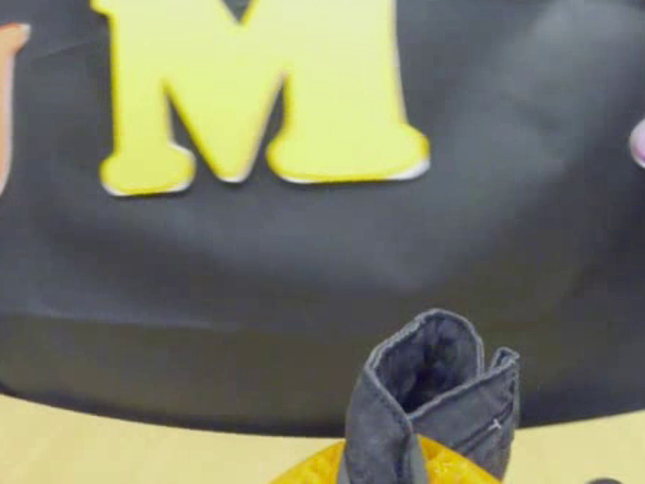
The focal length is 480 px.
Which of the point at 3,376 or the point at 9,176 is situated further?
the point at 3,376

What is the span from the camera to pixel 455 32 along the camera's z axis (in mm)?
397

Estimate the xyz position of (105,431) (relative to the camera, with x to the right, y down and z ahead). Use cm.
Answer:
(-32.8, 30.7, 57.7)

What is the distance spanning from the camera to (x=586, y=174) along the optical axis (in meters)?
0.416

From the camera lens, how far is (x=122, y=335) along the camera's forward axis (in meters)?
0.552

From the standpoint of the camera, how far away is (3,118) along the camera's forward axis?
0.480 meters

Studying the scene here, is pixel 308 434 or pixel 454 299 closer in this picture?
pixel 454 299

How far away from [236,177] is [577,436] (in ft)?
1.793

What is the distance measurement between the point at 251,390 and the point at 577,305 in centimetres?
41.5

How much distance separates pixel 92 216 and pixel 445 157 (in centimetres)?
41.0

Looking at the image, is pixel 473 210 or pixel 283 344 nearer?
pixel 473 210

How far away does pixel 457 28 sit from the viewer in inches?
15.59

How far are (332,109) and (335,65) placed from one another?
0.163 ft

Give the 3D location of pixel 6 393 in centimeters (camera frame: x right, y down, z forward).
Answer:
(-57.4, 29.4, 64.4)

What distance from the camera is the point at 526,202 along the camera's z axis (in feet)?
1.422

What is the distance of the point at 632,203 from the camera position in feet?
1.380

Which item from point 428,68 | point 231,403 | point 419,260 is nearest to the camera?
point 428,68

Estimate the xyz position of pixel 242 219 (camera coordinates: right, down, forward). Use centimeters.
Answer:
(-8.4, -2.7, 48.4)

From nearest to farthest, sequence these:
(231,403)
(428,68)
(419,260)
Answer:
(428,68)
(419,260)
(231,403)

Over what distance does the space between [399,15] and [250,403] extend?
0.543 m

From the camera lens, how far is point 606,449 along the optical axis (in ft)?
1.461

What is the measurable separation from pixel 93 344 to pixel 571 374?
0.632 m

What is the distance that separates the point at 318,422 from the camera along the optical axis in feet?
1.855
